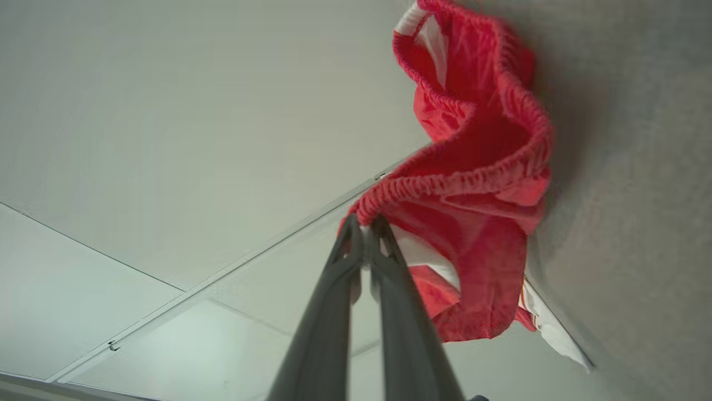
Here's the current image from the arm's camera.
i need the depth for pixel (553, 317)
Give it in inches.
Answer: The depth is 11.9 inches.
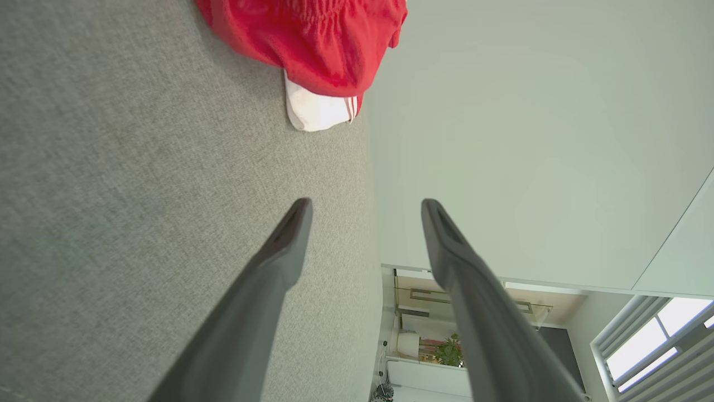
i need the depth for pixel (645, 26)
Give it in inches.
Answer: The depth is 19.4 inches.
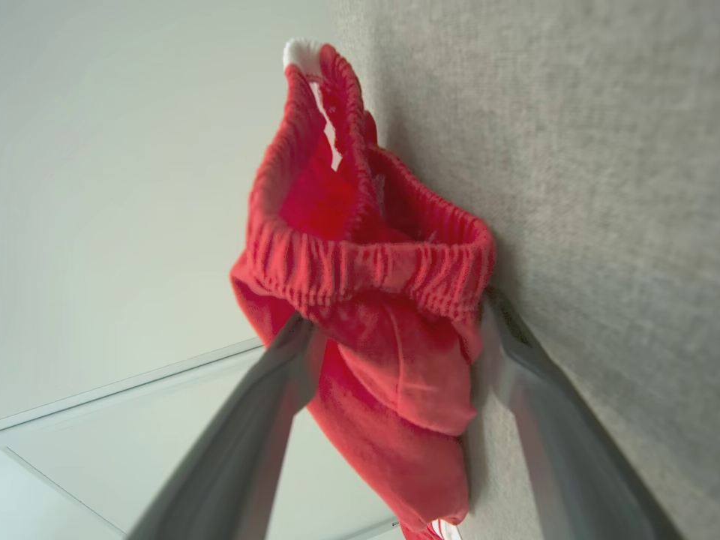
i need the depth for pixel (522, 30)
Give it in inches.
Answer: The depth is 2.6 inches.
